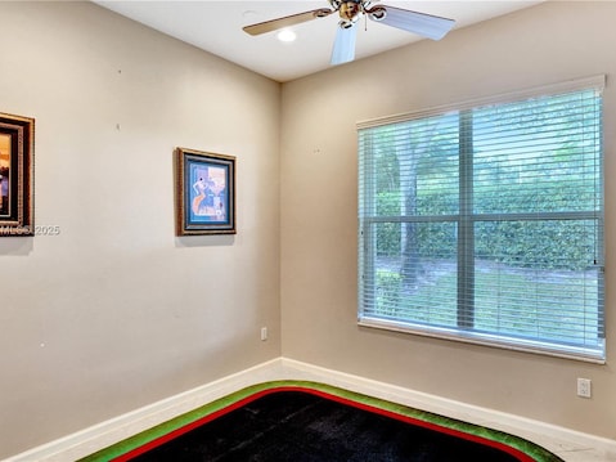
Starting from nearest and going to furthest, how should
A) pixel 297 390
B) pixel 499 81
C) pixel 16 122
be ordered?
pixel 16 122 → pixel 499 81 → pixel 297 390

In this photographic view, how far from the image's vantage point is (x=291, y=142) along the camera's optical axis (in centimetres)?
411

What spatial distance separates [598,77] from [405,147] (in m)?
1.30

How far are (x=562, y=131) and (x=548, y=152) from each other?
145mm

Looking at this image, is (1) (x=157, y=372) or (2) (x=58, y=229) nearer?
(2) (x=58, y=229)

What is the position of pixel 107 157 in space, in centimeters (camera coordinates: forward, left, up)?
(283, 133, 48)

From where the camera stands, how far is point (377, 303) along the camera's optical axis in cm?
361

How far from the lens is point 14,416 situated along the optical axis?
2426mm

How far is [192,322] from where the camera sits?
3386 mm

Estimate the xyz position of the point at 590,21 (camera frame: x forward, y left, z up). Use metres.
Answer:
(2.61, -1.71, 1.27)

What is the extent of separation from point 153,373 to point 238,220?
1408mm

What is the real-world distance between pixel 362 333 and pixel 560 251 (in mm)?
1651

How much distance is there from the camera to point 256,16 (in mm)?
2870

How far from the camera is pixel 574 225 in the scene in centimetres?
270

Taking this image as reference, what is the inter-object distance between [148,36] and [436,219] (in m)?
2.48

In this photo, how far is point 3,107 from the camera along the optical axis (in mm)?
2363

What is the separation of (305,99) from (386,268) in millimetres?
1732

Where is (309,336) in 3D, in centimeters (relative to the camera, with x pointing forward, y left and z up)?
(403, -1, -99)

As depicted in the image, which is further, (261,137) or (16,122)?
(261,137)

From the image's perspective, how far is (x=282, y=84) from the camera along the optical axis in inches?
165

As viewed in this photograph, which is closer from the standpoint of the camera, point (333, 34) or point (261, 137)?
point (333, 34)

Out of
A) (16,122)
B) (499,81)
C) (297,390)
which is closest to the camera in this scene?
(16,122)

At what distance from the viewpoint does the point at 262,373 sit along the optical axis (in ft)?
12.8
